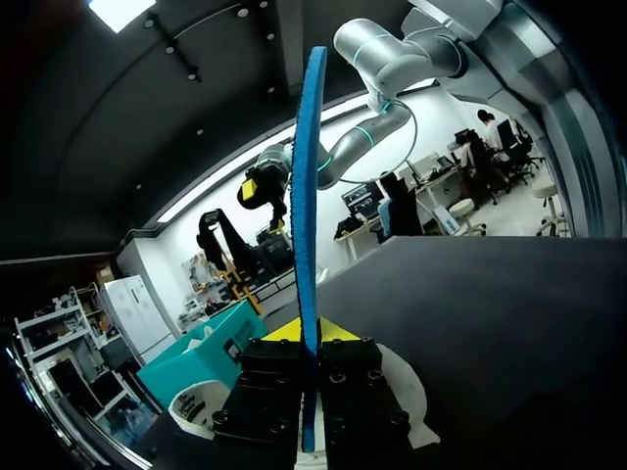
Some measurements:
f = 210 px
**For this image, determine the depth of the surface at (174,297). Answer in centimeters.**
295.8 centimeters.

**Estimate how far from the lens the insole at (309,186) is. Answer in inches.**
The depth is 2.8 inches.

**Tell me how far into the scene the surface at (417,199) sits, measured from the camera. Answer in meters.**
Its depth is about 2.748 meters.

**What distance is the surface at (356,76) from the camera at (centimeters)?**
Somewhere near 277.6 centimeters.

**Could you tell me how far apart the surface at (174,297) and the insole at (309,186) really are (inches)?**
Roughly 153.1 inches.

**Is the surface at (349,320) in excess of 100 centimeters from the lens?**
No

